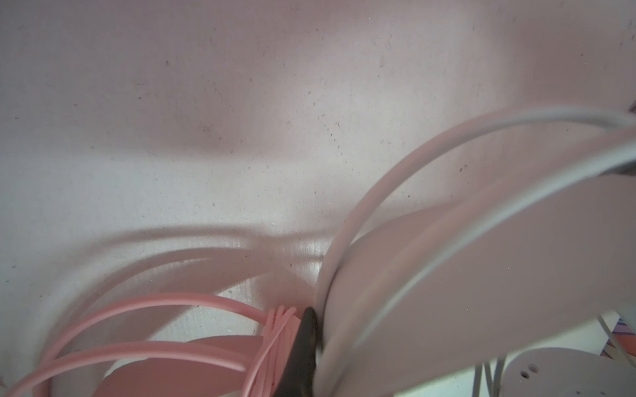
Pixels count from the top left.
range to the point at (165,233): 5.3 inches.
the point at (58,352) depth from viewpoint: 5.2 inches.
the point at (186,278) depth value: 5.8 inches.
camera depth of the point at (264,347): 4.5 inches.
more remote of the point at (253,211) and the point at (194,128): The point at (253,211).
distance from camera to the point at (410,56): 5.8 inches.
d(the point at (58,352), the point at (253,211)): 5.1 inches.
